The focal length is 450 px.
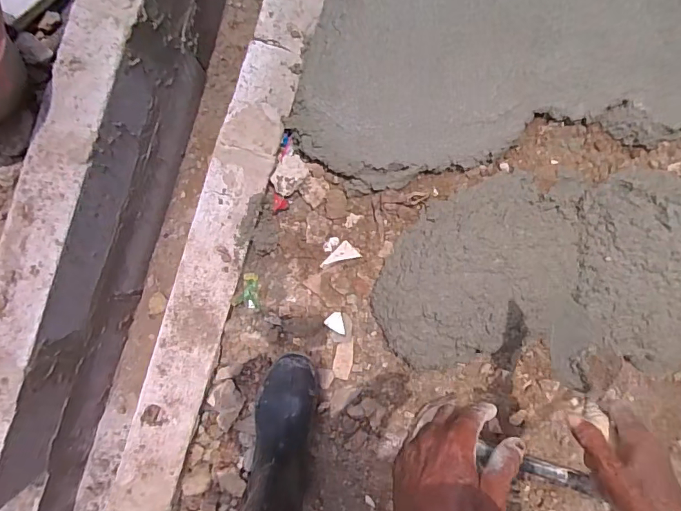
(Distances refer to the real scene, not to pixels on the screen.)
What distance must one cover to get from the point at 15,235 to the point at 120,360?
1.651ft

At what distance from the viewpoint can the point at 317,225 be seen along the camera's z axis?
762 millimetres

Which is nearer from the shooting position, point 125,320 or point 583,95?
point 583,95

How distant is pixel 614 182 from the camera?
742 mm

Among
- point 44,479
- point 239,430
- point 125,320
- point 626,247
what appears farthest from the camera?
point 125,320

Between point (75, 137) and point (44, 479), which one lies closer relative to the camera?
point (75, 137)

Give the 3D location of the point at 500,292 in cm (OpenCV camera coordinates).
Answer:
(24.2, 5.6, 68.5)

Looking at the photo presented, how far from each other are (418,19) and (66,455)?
1150 millimetres

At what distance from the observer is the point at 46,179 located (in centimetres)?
75.4

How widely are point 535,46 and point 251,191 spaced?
521 millimetres

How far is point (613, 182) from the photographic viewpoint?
74.2 cm

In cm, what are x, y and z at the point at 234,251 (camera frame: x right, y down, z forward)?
(-17.5, -0.7, 74.2)

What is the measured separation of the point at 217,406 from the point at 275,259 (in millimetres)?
273

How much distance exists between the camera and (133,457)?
2.407 feet

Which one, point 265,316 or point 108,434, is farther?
point 108,434

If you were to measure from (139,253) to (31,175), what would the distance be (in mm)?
353

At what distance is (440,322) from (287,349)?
0.264 m

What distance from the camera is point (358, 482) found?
0.771m

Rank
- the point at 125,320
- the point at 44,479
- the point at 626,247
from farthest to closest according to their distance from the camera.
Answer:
1. the point at 125,320
2. the point at 44,479
3. the point at 626,247

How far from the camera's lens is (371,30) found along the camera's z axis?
74.6 centimetres

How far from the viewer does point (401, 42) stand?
74.6cm

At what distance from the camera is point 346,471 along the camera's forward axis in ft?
2.543

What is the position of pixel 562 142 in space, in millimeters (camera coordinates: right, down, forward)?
(371, -190, 755)
